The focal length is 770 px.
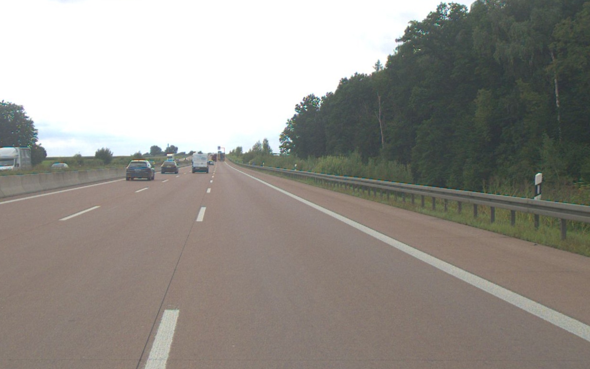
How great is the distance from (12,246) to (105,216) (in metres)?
7.33

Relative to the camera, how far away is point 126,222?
19058 millimetres

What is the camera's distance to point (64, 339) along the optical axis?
655 centimetres

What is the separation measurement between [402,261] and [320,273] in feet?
6.23

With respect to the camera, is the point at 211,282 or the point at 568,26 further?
the point at 568,26

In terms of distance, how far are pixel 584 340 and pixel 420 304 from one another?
195cm

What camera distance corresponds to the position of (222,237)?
15.7m

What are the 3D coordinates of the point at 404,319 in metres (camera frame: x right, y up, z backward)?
(1.07, -1.26, -7.70)

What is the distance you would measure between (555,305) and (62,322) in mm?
5206

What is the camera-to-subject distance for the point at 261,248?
13754 mm

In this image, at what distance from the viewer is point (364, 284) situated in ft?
31.7

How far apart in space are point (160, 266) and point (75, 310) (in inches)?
134

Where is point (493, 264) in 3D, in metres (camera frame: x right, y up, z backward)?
(3.03, -1.16, -12.05)

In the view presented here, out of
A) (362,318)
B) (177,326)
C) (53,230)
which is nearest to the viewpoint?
(177,326)

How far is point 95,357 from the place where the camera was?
601 cm

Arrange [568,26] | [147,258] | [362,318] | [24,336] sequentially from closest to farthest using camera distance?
[24,336] → [362,318] → [147,258] → [568,26]

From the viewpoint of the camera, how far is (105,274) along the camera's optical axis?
10306 millimetres

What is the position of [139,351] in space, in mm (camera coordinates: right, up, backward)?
(-1256, -1281, -6177)

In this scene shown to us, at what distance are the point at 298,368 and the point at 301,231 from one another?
36.5 feet

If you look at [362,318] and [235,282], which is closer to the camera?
[362,318]

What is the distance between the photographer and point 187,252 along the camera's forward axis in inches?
510

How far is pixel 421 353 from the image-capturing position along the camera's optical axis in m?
6.41
